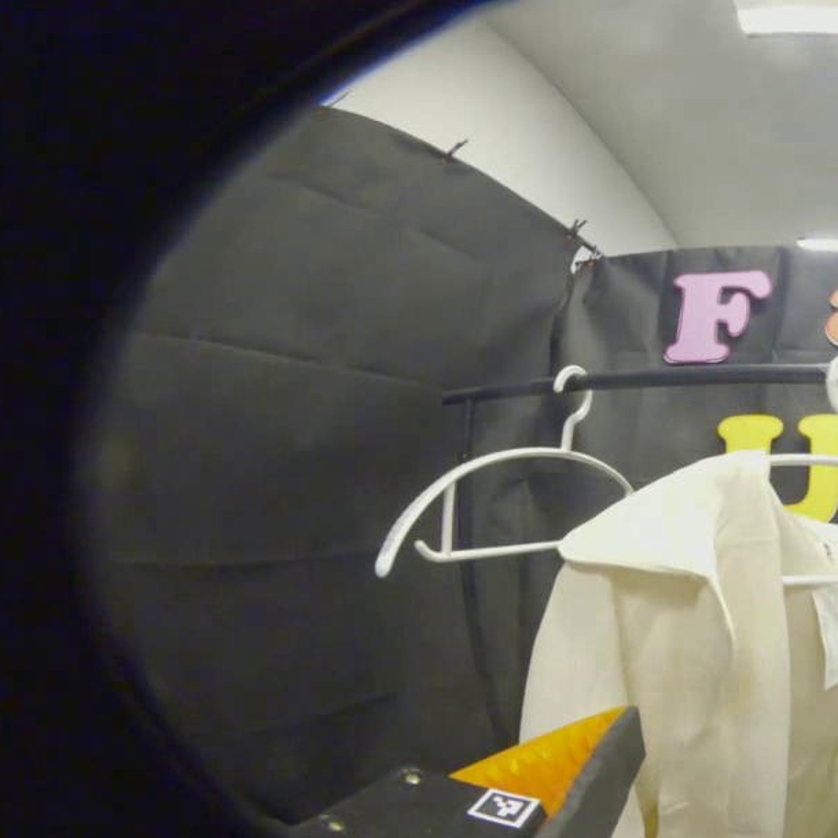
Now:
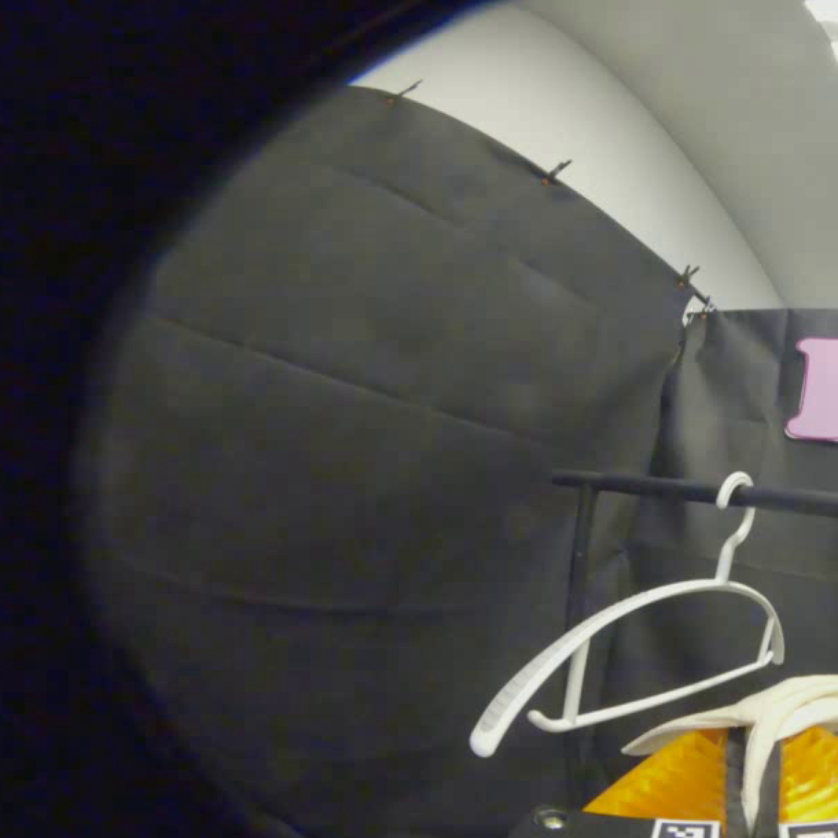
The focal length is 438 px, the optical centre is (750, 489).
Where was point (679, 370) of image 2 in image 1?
[567, 312]
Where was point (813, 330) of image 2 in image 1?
[691, 267]
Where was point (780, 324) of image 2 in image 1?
[660, 265]
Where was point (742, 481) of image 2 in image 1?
[576, 372]
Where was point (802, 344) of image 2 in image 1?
[680, 280]
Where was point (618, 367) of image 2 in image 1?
[507, 315]
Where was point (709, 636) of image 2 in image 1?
hidden
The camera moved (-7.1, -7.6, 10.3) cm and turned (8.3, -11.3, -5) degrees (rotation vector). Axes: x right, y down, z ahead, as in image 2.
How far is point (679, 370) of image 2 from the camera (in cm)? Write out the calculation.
Match in image 1: (567, 312)
Lens distortion: too large to triangulate
Estimated depth ≈ 128.1 cm
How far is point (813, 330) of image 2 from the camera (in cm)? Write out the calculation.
Match in image 1: (691, 267)
Lens distortion: too large to triangulate
Estimated depth ≈ 123.4 cm
